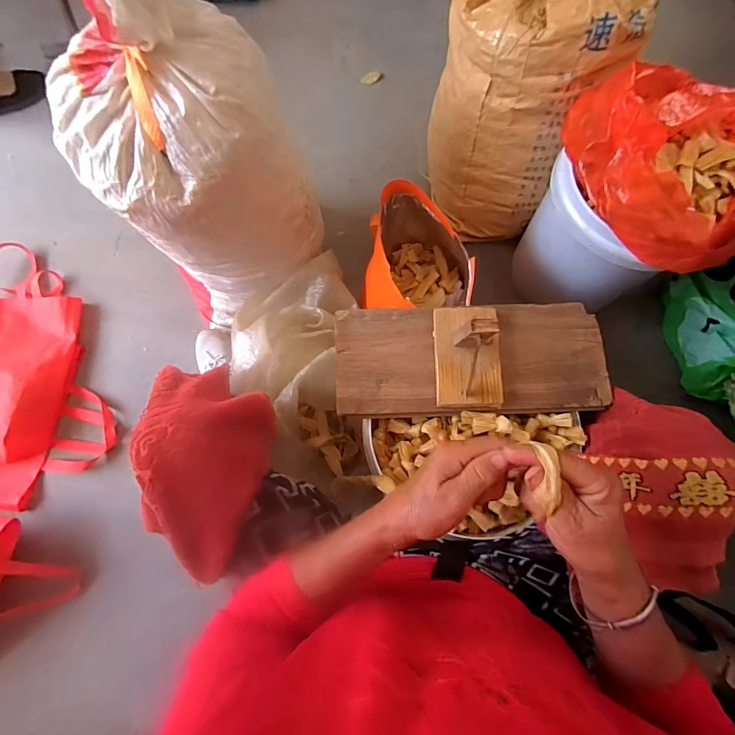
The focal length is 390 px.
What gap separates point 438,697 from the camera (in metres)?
0.25

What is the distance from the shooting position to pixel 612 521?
0.964 ft

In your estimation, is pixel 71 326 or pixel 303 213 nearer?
pixel 303 213

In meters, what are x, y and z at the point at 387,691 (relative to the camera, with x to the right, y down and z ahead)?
(0.013, 0.205, 0.249)

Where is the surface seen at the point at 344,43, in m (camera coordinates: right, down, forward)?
(-0.068, -0.945, 1.150)

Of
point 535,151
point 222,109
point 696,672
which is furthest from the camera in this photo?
point 535,151

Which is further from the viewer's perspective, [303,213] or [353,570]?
[303,213]

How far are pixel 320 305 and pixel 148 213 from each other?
32.8 centimetres

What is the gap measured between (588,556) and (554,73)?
72.7 cm

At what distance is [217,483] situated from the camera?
1.442 feet

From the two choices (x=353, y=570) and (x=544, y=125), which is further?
(x=544, y=125)

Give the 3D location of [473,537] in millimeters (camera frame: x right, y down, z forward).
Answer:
(149, 239, 556)

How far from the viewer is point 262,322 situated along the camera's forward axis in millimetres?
697

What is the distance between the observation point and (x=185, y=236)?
1.998 ft

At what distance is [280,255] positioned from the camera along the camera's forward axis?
74.7 centimetres

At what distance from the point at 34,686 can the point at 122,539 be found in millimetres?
311

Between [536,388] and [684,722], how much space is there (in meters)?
0.36

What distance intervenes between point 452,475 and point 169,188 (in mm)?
510

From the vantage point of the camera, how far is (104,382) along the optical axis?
0.92 metres

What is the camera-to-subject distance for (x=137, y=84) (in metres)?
0.48

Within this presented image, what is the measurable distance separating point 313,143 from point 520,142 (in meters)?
0.58

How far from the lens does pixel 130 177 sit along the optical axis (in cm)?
52.0

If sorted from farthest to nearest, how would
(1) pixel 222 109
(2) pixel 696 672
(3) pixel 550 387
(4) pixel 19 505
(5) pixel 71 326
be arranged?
(5) pixel 71 326, (4) pixel 19 505, (3) pixel 550 387, (1) pixel 222 109, (2) pixel 696 672
